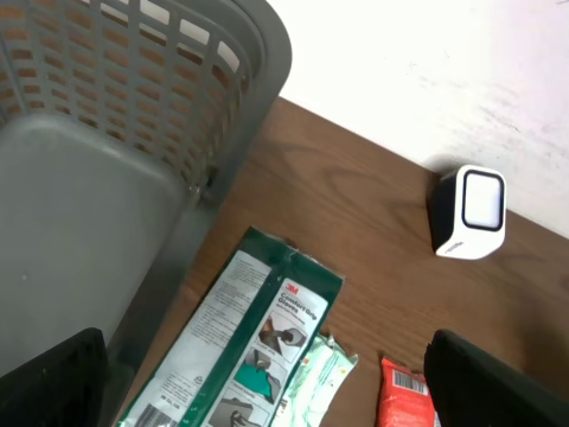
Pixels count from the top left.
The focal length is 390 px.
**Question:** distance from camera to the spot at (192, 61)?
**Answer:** 31.8 cm

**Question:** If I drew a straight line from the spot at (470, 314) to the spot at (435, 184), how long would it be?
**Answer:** 21.3 cm

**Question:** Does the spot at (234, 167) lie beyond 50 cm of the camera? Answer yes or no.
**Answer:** no

